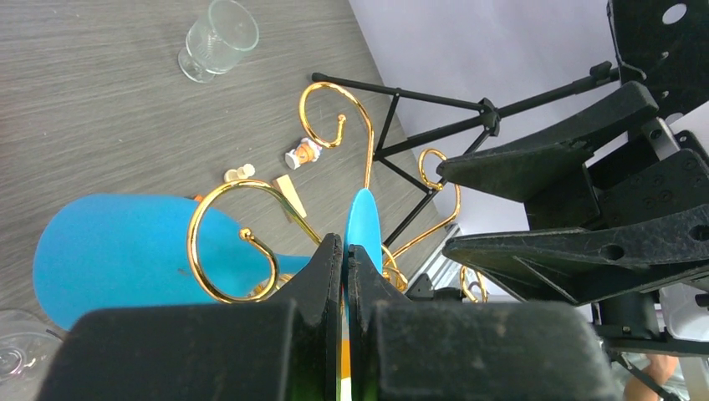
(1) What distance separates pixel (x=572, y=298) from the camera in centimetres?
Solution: 20.0 centimeters.
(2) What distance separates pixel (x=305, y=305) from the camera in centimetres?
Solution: 7.7 centimeters.
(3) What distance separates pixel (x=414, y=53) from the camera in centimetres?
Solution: 81.9 centimeters.
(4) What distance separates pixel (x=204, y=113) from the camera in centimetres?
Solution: 51.8 centimeters.
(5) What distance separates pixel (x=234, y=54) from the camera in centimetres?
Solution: 45.6 centimeters.
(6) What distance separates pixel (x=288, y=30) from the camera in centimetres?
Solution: 66.4 centimeters.
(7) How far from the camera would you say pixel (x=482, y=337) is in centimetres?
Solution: 3.3 centimeters.
